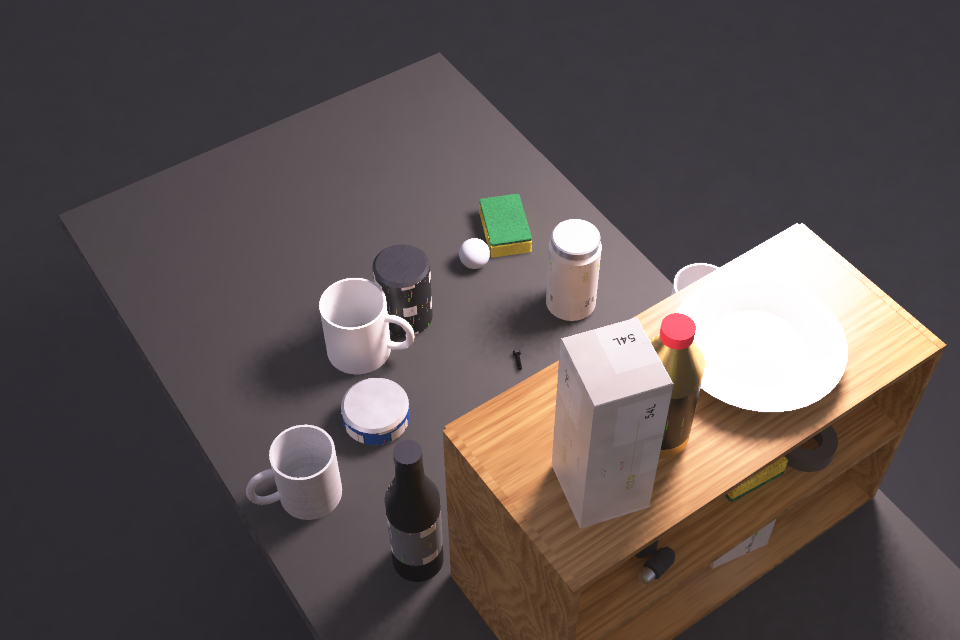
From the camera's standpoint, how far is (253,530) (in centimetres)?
146.1

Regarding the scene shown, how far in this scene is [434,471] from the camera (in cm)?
151.1

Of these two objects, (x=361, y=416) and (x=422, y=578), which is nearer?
(x=422, y=578)

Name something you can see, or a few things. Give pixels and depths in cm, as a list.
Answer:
- plug [657, 565]: 123.4 cm

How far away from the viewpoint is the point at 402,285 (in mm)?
1559

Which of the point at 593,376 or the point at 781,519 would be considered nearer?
the point at 593,376

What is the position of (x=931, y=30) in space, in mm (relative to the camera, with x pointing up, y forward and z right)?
(749, 3166, 1167)

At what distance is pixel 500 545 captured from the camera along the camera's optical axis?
47.22 inches

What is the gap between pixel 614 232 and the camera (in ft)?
5.773

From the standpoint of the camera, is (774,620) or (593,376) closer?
(593,376)

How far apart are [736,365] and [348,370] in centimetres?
56.9

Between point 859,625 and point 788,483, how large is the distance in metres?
0.204

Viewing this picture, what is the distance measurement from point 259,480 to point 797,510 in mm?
637

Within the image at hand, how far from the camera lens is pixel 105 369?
250.2 centimetres

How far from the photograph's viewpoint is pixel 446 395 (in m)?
1.582

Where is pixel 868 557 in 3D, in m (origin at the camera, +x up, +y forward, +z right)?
(-0.278, 1.433, 0.455)

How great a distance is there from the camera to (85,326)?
2.573 m

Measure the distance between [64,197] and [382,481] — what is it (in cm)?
162.5
